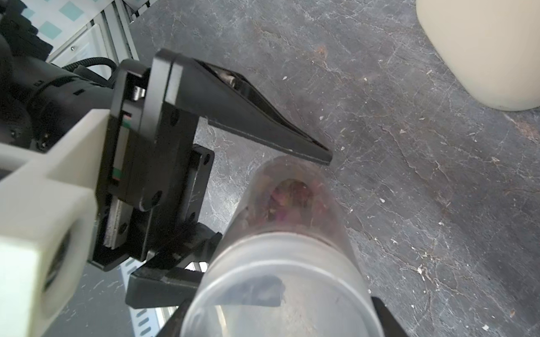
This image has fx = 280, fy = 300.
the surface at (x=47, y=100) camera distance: 151 mm
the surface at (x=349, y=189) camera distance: 319 mm
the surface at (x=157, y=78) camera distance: 125 mm
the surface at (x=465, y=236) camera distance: 266 mm
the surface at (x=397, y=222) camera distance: 292 mm
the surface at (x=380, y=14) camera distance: 353 mm
